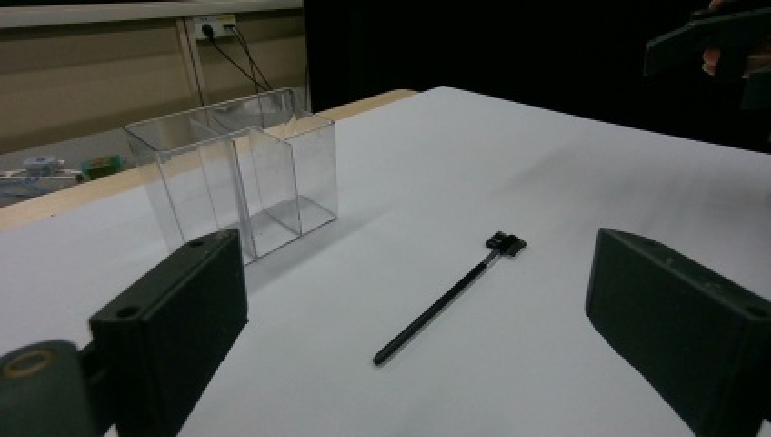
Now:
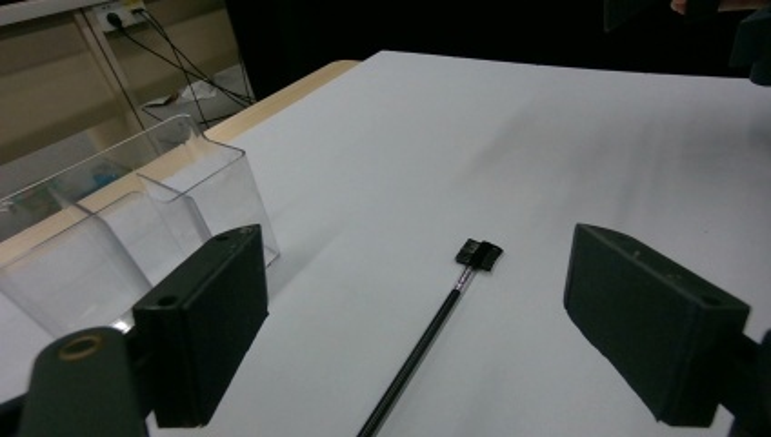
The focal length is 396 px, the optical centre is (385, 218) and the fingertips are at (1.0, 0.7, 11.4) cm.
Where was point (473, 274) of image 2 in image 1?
[499, 256]
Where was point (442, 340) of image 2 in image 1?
[466, 298]
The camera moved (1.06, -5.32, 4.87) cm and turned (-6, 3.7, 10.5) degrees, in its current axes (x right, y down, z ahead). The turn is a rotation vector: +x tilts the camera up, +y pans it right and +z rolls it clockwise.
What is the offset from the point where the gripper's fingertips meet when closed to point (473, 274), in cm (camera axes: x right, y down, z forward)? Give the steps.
Match in image 1: (499, 256)
Lens distortion: small
Without the rotation = (499, 256) rotated by (6, -3.7, -10.5) degrees = (473, 196)
Disparity in y = 196 - 274 = -78 px
Pixels from centre = 196 - 218 = -22 px
Depth = (focal length * move down - pixels from centre * move ahead) / disparity = (396 * (-5.32) - (-22) * 4.87) / (-78) = (-2106.72 - (-107.14)) / (-78) = -1999.58 / (-78) = 25.6 cm
Right of the camera = (x - centre x) * depth / focal length = (473 - 385) * 25.6 / 396 = 5.7 cm
Down from the camera = (y - centre y) * depth / focal length = (274 - 218) * 25.6 / 396 = 3.6 cm
Offset = (right, down, depth) - fingertips = (5.7, 3.6, 25.6) - (1.0, 0.7, 11.4) = (4.7, 2.9, 14.2) cm
Between the fingers? no
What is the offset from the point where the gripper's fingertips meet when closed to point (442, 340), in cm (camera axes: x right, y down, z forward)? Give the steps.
Match in image 1: (466, 298)
Lens distortion: small
Without the rotation = (466, 298) rotated by (6, -3.7, -10.5) degrees = (448, 242)
Disparity in y = 242 - 340 = -98 px
Pixels from centre = 242 - 218 = 24 px
Depth = (focal length * move down - pixels from centre * move ahead) / disparity = (396 * (-5.32) - 24 * 4.87) / (-98) = (-2106.72 - 116.88) / (-98) = -2223.6 / (-98) = 22.7 cm
Right of the camera = (x - centre x) * depth / focal length = (442 - 385) * 22.7 / 396 = 3.3 cm
Down from the camera = (y - centre y) * depth / focal length = (340 - 218) * 22.7 / 396 = 7.0 cm
Offset = (right, down, depth) - fingertips = (3.3, 7.0, 22.7) - (1.0, 0.7, 11.4) = (2.3, 6.3, 11.3) cm
Between the fingers? no
